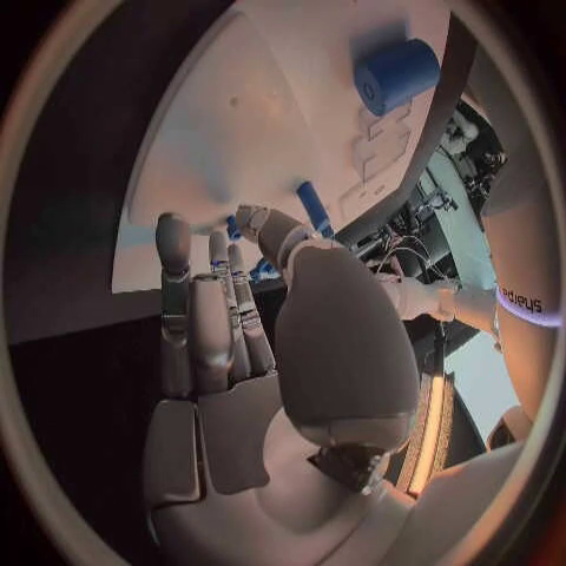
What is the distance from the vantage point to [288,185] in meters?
0.140

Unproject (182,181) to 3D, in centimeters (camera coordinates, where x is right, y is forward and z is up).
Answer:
(-6.0, 7.9, 4.9)

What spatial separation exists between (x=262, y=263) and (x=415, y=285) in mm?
499

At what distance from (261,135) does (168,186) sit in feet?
0.209

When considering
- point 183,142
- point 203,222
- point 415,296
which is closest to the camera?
point 183,142

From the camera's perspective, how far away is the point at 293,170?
12.7cm

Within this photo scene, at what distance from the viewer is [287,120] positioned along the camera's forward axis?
84 mm

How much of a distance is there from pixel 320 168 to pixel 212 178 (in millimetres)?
105

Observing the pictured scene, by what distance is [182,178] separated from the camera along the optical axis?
7.8 centimetres

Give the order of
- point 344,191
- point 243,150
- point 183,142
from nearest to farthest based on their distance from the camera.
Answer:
point 183,142
point 243,150
point 344,191

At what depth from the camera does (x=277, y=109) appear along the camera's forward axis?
7.5 cm

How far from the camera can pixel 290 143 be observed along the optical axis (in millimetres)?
101

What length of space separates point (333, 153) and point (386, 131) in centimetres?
5.9

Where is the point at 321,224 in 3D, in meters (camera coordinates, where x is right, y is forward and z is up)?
(0.036, 0.133, 0.040)

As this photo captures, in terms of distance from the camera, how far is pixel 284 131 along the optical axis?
91 millimetres

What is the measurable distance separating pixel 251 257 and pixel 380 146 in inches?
8.39

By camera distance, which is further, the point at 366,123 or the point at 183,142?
the point at 366,123

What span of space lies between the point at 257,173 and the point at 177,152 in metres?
0.061

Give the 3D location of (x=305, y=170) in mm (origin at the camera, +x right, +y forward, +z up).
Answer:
(25, 135, 84)

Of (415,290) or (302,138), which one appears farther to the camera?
(415,290)

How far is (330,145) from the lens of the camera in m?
0.120

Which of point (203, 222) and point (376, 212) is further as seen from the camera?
point (376, 212)

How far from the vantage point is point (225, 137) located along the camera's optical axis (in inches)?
2.93
